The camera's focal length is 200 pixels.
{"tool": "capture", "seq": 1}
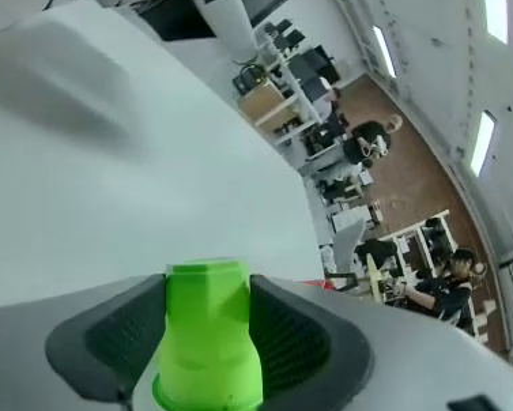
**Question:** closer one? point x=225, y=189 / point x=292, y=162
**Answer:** point x=225, y=189

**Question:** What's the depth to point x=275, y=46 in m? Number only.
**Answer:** 3.15

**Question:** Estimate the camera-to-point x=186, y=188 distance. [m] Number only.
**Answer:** 0.20

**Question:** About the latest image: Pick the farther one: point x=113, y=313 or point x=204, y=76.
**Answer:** point x=204, y=76

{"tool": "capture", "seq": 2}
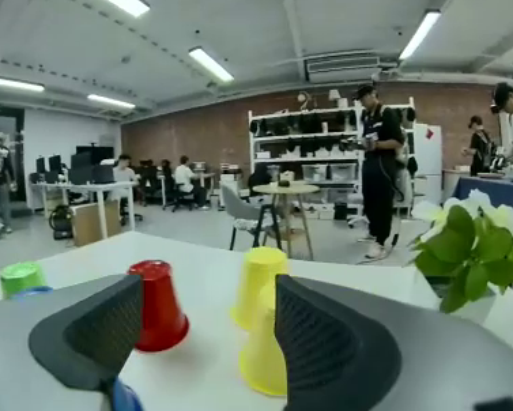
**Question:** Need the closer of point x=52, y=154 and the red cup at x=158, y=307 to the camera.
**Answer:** red cup at x=158, y=307

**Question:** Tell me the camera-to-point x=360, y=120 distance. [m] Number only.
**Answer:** 3.37

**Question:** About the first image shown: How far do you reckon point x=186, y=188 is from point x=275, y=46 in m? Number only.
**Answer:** 4.11

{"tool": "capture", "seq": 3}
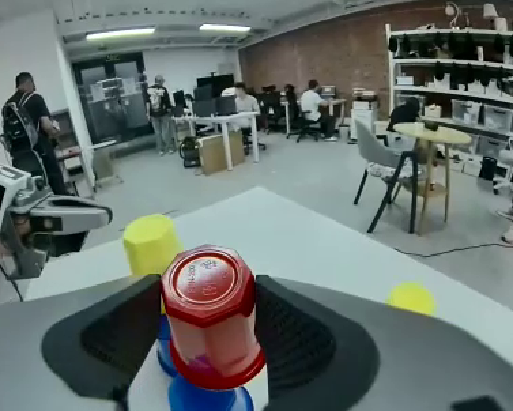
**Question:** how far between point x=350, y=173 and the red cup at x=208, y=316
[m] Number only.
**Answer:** 2.80

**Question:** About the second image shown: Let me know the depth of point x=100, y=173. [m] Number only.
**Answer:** 2.12

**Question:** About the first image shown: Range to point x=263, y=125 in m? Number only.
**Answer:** 2.80

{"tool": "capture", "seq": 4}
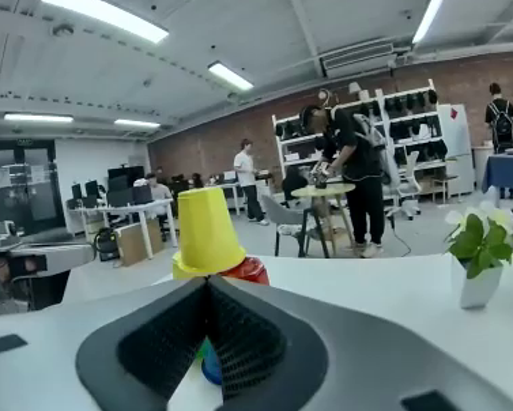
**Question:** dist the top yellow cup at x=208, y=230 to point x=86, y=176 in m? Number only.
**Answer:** 5.91

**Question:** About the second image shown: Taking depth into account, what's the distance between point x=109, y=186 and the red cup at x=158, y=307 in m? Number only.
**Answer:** 2.63

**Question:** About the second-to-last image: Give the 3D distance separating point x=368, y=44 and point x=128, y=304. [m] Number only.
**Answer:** 4.87

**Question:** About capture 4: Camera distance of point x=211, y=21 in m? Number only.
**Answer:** 1.85

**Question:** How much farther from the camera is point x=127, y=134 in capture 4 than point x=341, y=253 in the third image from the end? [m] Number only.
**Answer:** 2.54

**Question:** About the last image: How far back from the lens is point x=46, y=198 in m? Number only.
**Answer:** 3.40

